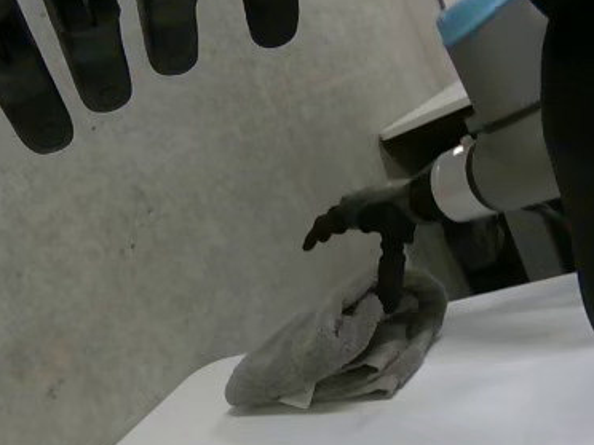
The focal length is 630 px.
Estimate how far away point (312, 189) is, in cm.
136.1
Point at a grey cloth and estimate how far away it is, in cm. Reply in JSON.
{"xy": [339, 351], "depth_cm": 58.9}
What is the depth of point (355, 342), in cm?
59.0
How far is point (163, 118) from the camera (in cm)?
103.1
